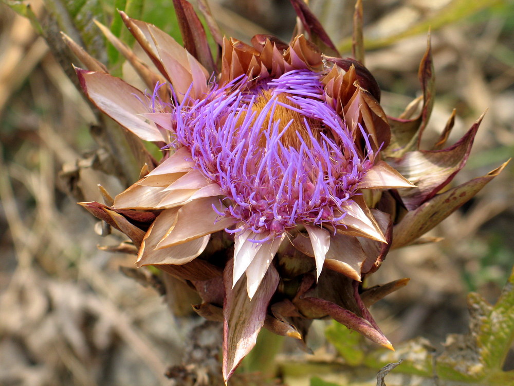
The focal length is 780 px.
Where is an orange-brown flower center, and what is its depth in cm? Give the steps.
Pixel: (284, 119)
Edge pixels: (257, 97), (310, 140)
Span in pixels = sqrt((310 - 257)**2 + (140 - 97)**2) = 68 px
Actual span ~ 2.1 cm
Distance = focal length * actual span / span in pixels = 780 * 2.1 / 68 = 24.1 cm
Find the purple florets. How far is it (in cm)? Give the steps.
Pixel: (273, 150)
Edge pixels: (184, 101), (353, 193)
Span in pixels = sqrt((353 - 184)**2 + (193 - 101)**2) = 192 px
Actual span ~ 5.8 cm
Distance = focal length * actual span / span in pixels = 780 * 5.8 / 192 = 23.6 cm
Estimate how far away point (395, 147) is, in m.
0.252
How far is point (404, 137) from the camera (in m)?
0.252
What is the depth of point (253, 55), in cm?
24.4
